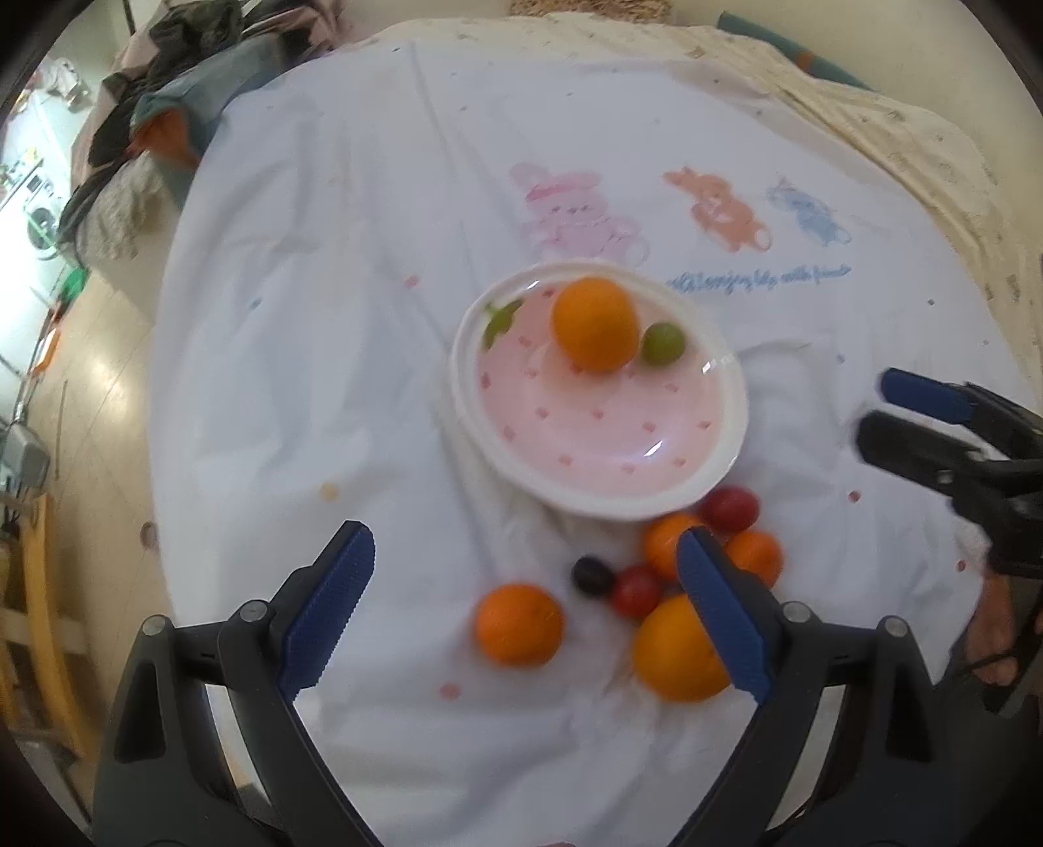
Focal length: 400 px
1. If the robot must push one through a tight opening, which is the safer choice, the pink strawberry-pattern plate located at [635, 442] or the orange located at [595, 324]? Format: JSON
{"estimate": "the orange"}
2. Suppose a drawer is sized exactly for the pink strawberry-pattern plate located at [635, 442]. Could the orange located at [595, 324] go in it? Format: JSON
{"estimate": "yes"}
